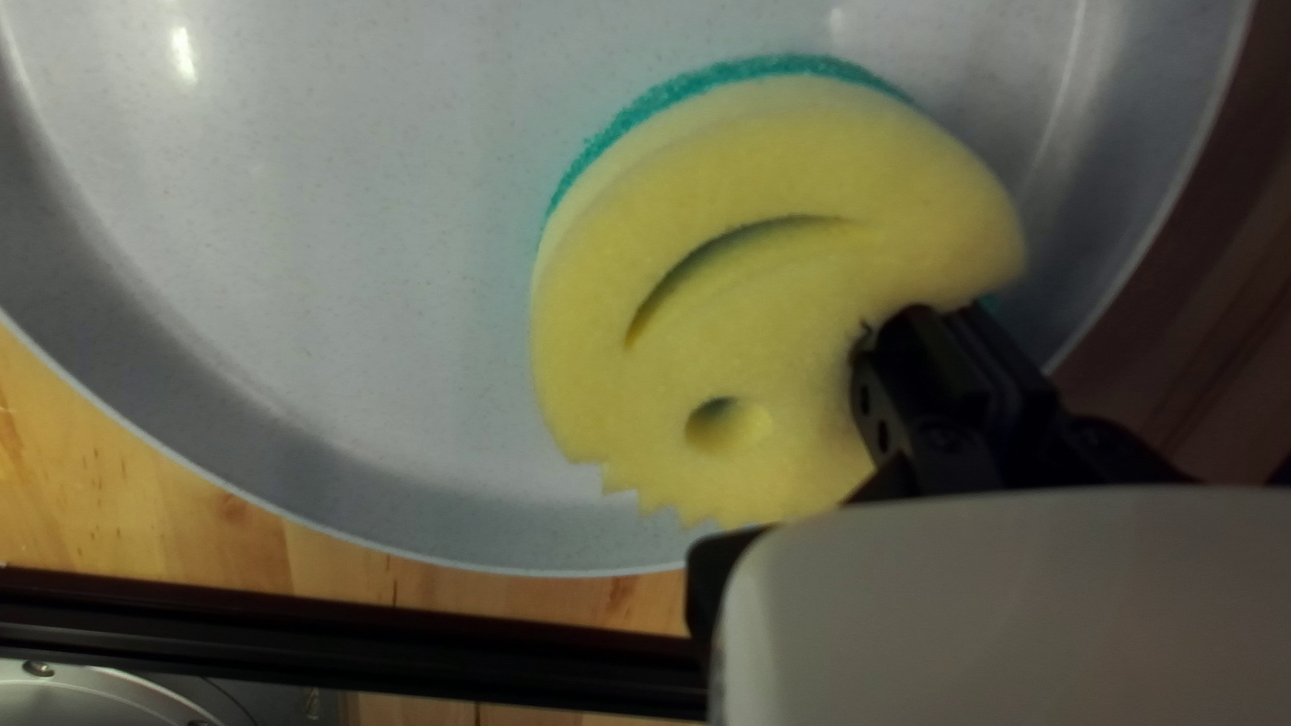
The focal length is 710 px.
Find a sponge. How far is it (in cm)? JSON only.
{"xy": [833, 161], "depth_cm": 12.6}
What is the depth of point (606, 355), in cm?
14.5
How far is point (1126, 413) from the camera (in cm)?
20.1
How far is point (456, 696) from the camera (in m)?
0.243
